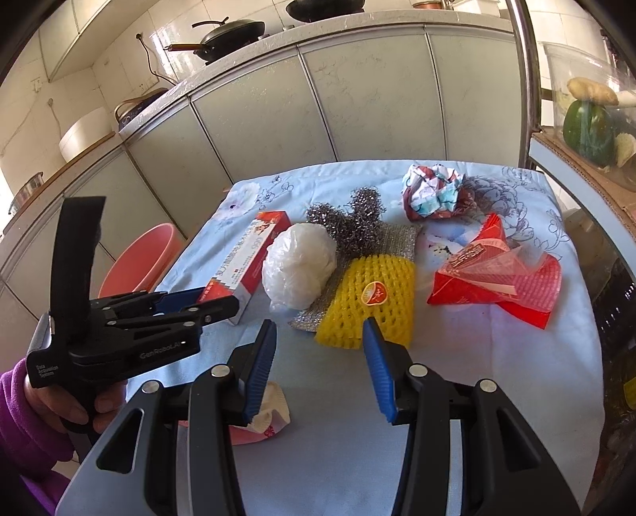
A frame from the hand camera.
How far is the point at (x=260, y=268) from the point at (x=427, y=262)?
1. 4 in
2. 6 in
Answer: 2
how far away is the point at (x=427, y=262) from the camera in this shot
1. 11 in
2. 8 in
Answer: 2
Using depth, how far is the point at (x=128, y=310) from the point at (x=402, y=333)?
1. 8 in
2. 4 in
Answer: 1
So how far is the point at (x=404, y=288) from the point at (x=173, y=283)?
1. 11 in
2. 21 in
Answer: 1
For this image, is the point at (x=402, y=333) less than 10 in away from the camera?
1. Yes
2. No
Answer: 1
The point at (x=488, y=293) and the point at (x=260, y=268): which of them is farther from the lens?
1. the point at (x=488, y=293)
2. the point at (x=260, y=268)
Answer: 2
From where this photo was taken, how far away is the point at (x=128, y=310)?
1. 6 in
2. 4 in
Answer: 1
